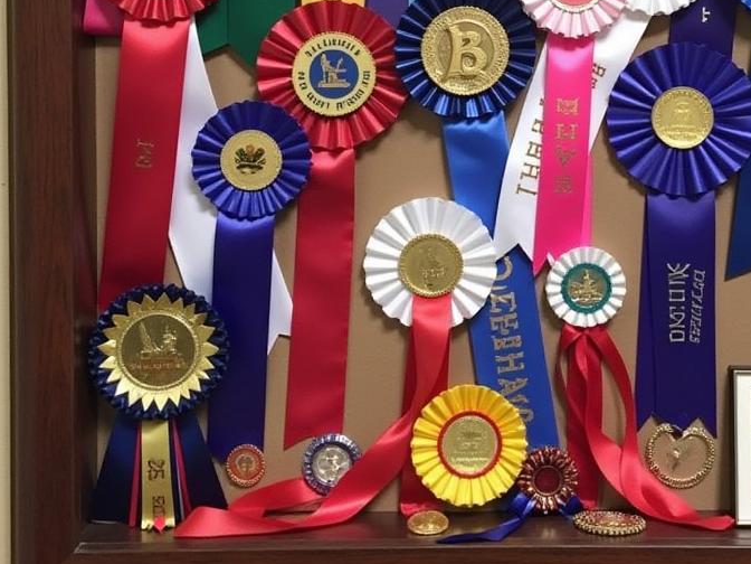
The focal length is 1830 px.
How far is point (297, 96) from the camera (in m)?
1.176
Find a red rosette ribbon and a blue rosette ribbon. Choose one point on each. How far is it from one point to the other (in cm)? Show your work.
Red rosette ribbon: at (335, 122), depth ≈ 117.8 cm
Blue rosette ribbon: at (481, 165), depth ≈ 118.3 cm
Difference in the image plane ≈ 9.7 cm
Depth difference = 118.3 - 117.8 = 0.5 cm
Straight-line distance = √(difference in the image plane² + depth difference²) = √(9.7² + 0.5²) = 9.7 cm
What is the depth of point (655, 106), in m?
1.179
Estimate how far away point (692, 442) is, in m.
1.185
